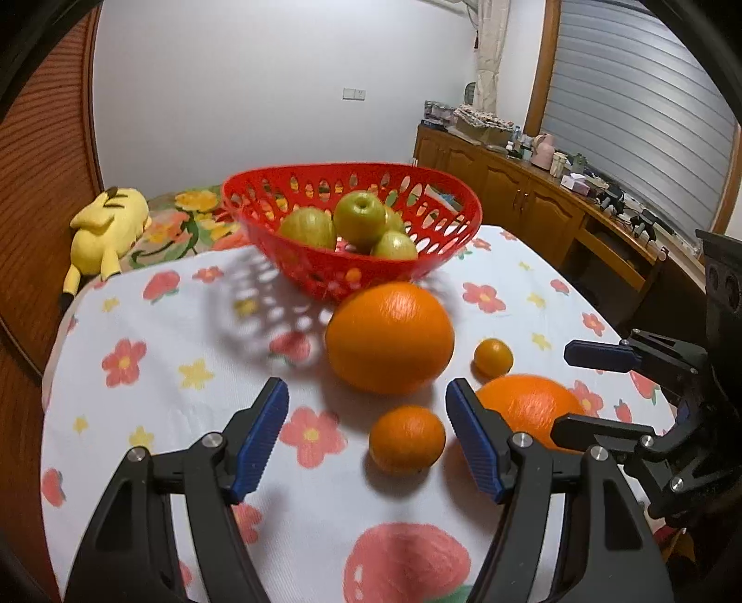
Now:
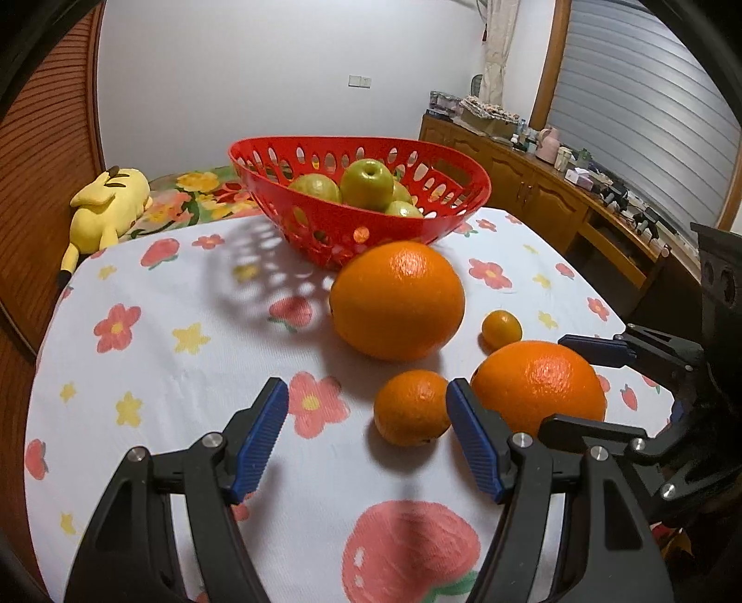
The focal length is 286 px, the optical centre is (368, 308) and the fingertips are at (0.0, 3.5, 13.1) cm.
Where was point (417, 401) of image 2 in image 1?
[408, 437]
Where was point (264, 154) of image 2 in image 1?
[258, 187]
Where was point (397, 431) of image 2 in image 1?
[391, 462]
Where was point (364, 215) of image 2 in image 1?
[356, 260]
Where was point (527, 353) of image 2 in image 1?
[512, 389]
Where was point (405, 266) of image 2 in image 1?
[395, 310]
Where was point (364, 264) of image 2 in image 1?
[356, 308]
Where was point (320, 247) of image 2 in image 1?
[315, 285]
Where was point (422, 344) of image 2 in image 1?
[414, 379]
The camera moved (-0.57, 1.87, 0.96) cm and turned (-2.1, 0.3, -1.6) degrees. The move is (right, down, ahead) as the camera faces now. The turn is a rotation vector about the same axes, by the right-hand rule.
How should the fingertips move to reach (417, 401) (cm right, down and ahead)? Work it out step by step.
Match in image 1: (408, 437)
Lens distortion: too large to triangulate
Depth ≈ 13.4 cm
Right of the camera ≈ 2.4 cm
Down from the camera ≈ 4.6 cm
From the fingertips = (right, down, depth) - fingertips = (2.4, 4.6, 13.4) - (0.0, 3.5, 13.1) = (2.4, 1.1, 0.3) cm
Between the fingers? maybe
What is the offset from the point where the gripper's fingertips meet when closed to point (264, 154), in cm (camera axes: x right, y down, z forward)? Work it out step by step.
Match in image 1: (258, 187)
Lens distortion: too large to triangulate
Depth ≈ 25.6 cm
Right of the camera ≈ -11.0 cm
Down from the camera ≈ -16.3 cm
From the fingertips = (right, down, depth) - fingertips = (-11.0, -16.3, 25.6) - (0.0, 3.5, 13.1) = (-11.0, -19.8, 12.5) cm
Between the fingers? no
